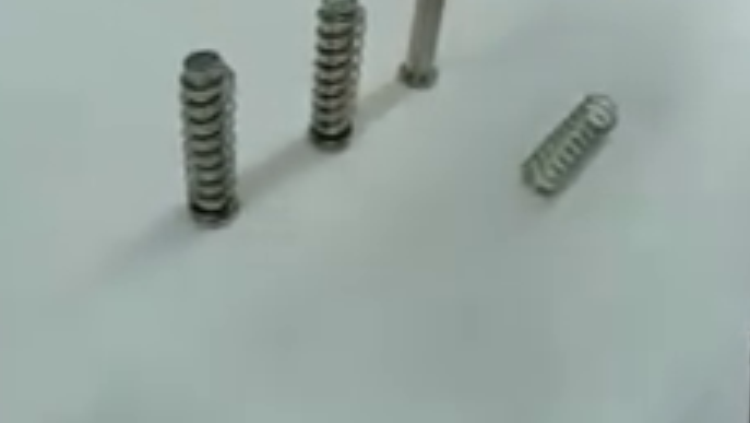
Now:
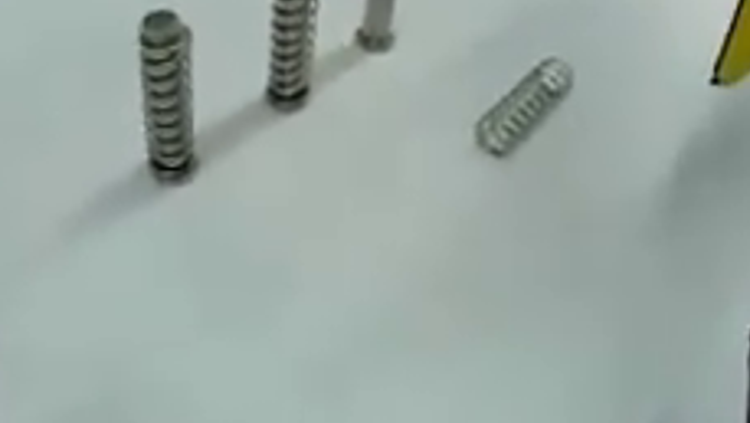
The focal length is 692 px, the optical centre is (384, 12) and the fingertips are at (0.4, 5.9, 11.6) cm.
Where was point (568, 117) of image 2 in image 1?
[613, 154]
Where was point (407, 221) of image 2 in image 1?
[454, 266]
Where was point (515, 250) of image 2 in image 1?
[562, 294]
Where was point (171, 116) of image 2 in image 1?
[213, 158]
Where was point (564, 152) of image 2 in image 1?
[610, 190]
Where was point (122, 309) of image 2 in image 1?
[159, 356]
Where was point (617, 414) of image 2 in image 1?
out of view
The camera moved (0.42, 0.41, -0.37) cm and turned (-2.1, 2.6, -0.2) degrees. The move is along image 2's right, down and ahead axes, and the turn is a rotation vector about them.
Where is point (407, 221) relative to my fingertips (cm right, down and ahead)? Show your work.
Same point in image 1: (454, 266)
Lens distortion: too large to triangulate
Depth by eye ≈ 21.2 cm
Right of the camera ≈ 0.7 cm
Down from the camera ≈ 6.6 cm
From the fingertips = (right, down, depth) − fingertips = (0.7, 6.6, 21.2) − (0.4, 5.9, 11.6) = (0.3, 0.7, 9.6) cm
Between the fingers? no
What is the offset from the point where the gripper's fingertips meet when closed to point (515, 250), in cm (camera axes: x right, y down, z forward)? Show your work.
Same point in image 1: (562, 294)
Lens distortion: too large to triangulate
Depth by eye ≈ 20.6 cm
Right of the camera ≈ 4.1 cm
Down from the camera ≈ 7.5 cm
From the fingertips = (right, down, depth) − fingertips = (4.1, 7.5, 20.6) − (0.4, 5.9, 11.6) = (3.7, 1.6, 9.0) cm
Between the fingers? no
